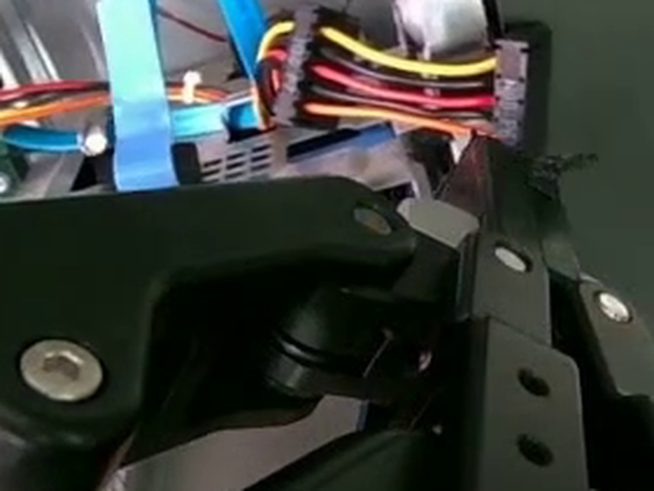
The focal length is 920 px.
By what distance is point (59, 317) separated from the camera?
7.9 cm

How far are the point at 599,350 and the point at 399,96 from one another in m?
0.074

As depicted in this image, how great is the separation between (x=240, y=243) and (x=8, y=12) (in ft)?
0.860

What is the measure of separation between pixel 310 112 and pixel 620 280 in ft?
0.238

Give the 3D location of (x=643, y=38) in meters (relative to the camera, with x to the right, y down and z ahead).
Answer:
(0.058, -0.038, 0.164)

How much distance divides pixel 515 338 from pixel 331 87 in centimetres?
9.4

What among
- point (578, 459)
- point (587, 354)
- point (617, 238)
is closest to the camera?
point (578, 459)

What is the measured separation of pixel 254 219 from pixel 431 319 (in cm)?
2.7

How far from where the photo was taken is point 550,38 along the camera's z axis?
0.160 metres

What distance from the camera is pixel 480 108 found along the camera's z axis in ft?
0.539

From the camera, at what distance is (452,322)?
110mm

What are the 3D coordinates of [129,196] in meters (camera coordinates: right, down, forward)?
(-0.020, -0.005, 0.098)

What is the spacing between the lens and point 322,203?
11.3cm

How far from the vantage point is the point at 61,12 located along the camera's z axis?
0.330 m

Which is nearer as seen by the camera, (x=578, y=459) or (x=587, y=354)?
(x=578, y=459)

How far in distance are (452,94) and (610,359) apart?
7.0 cm

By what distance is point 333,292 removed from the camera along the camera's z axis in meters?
0.111

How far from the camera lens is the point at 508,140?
0.159 meters

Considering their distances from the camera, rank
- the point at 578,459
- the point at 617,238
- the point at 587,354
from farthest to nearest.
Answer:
the point at 617,238 → the point at 587,354 → the point at 578,459

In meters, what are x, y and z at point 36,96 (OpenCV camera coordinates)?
(-0.081, -0.042, 0.269)

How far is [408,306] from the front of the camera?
0.380ft
